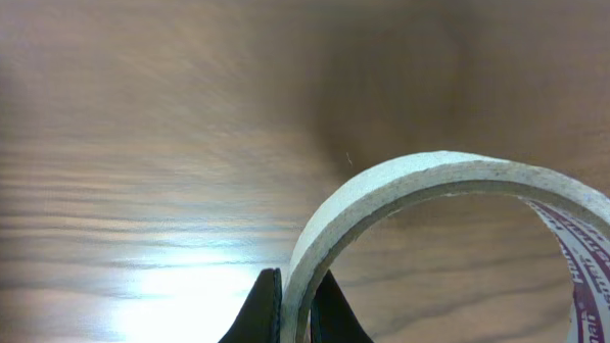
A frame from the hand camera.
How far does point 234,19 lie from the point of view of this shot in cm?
17.5
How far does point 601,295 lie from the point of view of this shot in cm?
8.9
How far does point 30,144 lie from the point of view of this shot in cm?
17.4
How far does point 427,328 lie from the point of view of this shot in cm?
18.9
